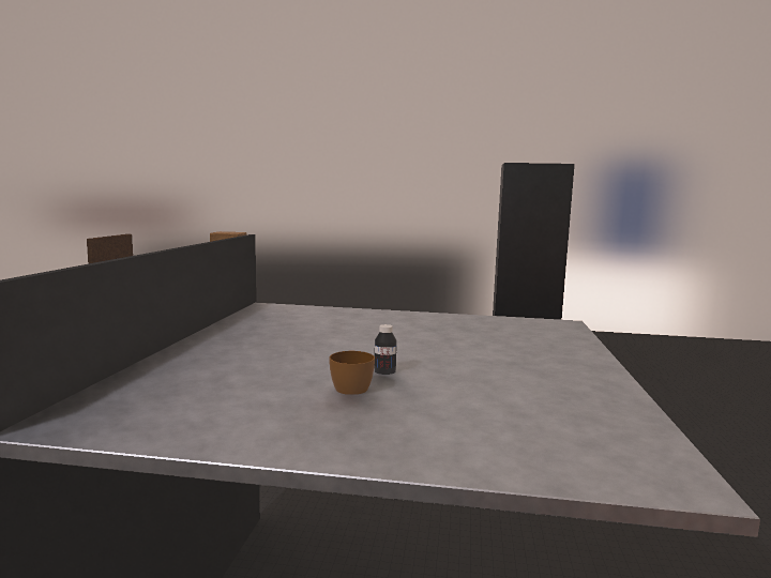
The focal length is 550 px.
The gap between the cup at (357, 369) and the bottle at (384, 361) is 3 inches.
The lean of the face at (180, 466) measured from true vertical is 2 degrees.
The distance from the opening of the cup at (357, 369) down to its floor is 3 inches.
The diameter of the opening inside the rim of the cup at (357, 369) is 4 inches.
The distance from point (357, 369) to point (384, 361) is 6 inches.
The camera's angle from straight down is 80 degrees.
